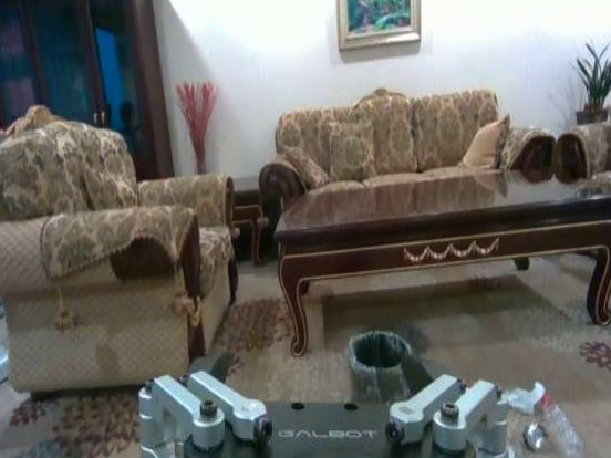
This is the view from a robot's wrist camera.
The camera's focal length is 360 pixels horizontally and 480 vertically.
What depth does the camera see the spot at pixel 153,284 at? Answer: 1.569 m
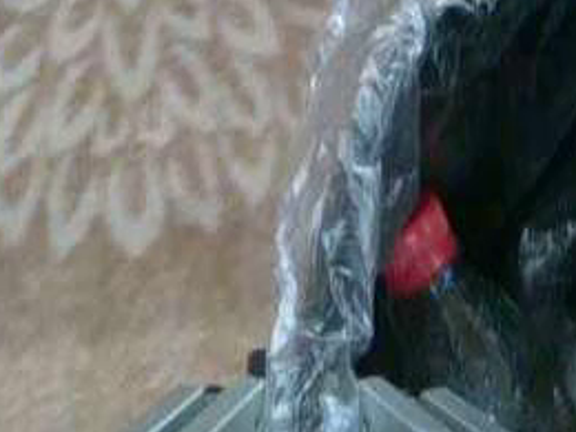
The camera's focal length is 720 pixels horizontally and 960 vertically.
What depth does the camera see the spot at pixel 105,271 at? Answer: 0.469 m
